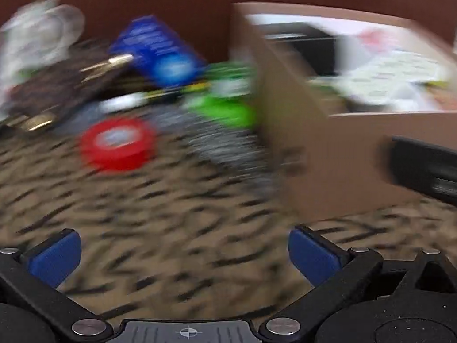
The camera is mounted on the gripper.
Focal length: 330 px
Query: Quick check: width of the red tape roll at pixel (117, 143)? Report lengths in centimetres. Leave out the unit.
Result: 7.5
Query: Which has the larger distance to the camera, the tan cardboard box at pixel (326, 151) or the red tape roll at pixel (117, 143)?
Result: red tape roll
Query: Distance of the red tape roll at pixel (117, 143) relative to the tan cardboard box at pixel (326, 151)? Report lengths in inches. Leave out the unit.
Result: 7.9
